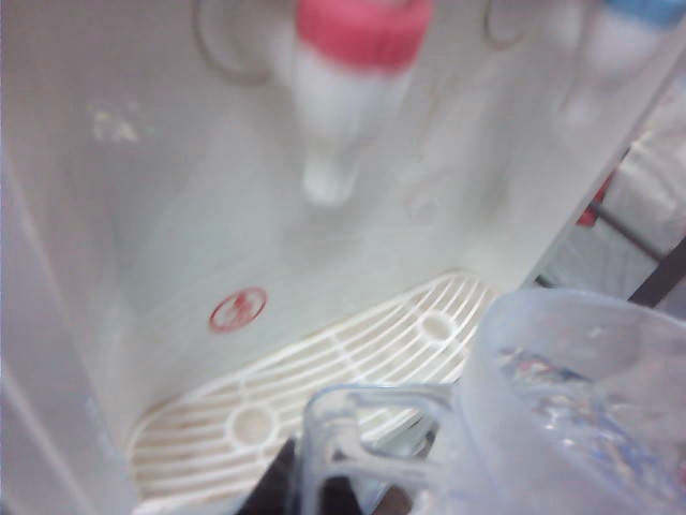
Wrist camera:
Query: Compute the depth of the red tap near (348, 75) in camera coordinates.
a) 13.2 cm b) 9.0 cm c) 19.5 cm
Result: b)
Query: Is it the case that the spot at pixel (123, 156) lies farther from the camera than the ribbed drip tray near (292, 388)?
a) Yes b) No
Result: b)
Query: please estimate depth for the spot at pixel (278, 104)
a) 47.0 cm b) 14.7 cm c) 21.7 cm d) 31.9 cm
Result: b)
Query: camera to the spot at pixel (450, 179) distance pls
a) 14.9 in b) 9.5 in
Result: b)
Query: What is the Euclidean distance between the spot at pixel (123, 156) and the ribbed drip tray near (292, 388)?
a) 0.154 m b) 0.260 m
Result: a)
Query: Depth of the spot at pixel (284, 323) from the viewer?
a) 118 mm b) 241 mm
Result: b)
